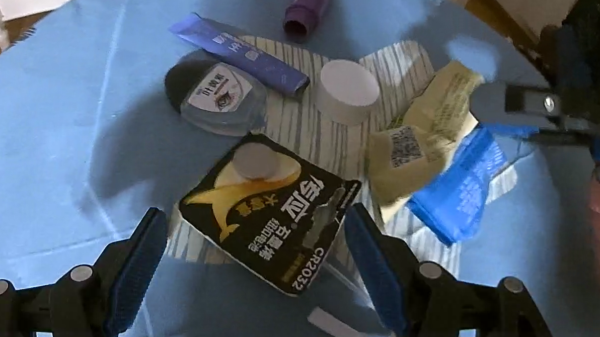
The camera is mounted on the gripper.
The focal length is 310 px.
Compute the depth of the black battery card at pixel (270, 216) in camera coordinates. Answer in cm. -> Roughly 12.8 cm.
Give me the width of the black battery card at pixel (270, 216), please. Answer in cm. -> Around 6.3 cm, I'd say.
